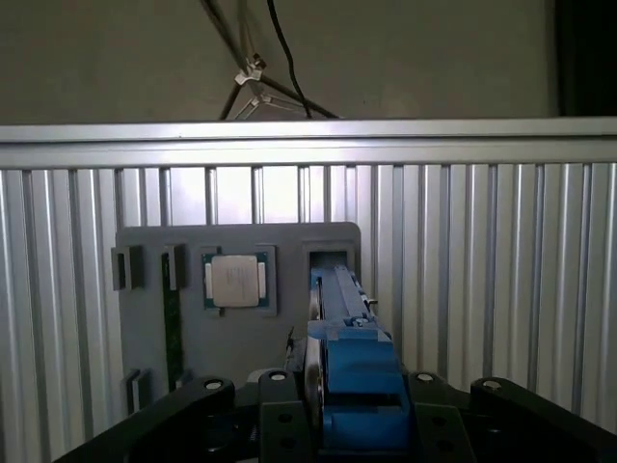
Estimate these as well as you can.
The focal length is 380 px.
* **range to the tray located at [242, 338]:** 12.7 inches
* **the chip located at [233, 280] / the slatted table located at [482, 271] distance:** 8.3 inches
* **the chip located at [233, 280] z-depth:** 12.0 inches
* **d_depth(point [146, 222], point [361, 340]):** 8.6 inches
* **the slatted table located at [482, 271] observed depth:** 12.8 inches
